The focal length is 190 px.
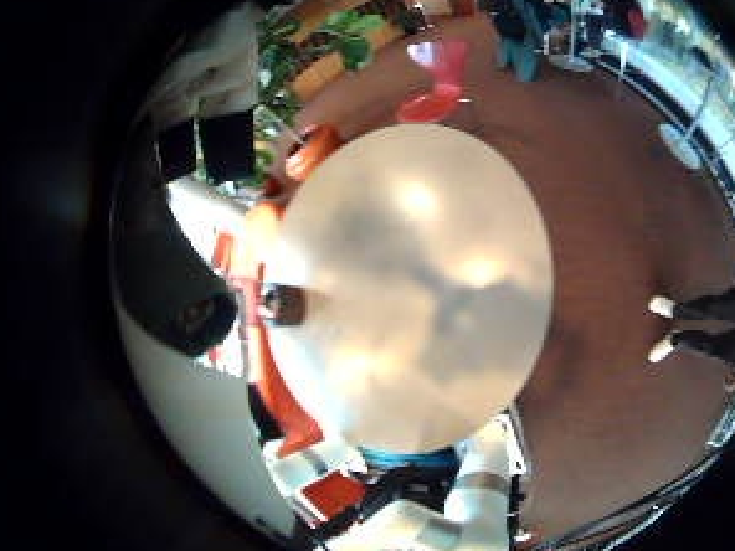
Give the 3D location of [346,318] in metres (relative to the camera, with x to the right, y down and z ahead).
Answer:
(-0.052, 0.100, 0.455)

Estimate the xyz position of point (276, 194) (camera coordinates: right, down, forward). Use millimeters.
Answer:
(-1473, -1135, 2751)

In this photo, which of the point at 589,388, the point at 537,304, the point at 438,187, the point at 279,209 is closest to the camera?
the point at 537,304

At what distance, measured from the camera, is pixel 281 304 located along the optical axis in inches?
19.79

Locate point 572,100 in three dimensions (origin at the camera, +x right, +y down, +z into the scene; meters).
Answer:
(1.571, -1.522, 0.435)

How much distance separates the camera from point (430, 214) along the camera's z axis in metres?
0.353

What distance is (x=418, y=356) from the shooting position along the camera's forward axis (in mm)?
332

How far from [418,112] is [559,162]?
3.314 feet

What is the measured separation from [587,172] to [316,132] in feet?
7.601

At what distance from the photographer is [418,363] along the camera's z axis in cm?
32.9

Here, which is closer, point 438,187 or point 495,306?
point 495,306

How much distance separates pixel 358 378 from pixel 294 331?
268mm

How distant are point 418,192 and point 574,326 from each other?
39.14 inches

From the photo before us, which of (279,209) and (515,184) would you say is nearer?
(515,184)

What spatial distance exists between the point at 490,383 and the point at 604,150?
1664 mm

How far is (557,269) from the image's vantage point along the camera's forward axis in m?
0.607

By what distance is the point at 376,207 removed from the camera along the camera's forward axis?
45.2cm

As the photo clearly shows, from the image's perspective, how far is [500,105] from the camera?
892mm

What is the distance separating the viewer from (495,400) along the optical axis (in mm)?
231

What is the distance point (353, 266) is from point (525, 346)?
39.0 centimetres

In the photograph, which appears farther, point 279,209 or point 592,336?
point 279,209

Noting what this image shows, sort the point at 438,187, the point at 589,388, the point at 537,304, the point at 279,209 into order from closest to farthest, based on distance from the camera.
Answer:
1. the point at 537,304
2. the point at 438,187
3. the point at 589,388
4. the point at 279,209

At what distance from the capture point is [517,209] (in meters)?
0.236
